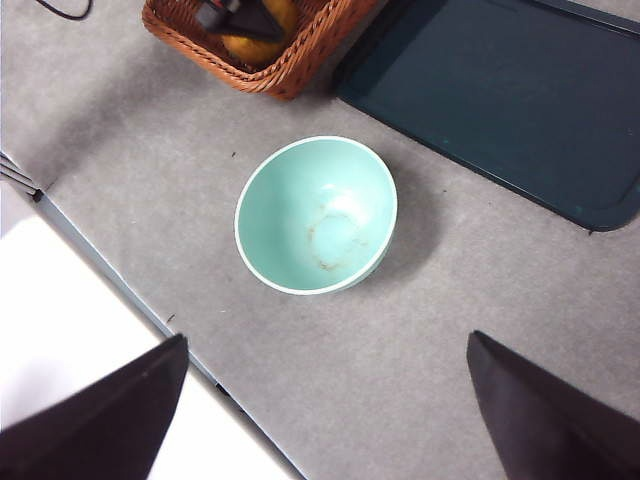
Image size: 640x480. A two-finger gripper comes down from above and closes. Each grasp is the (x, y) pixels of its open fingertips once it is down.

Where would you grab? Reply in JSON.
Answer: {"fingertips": [[333, 221], [431, 201]]}

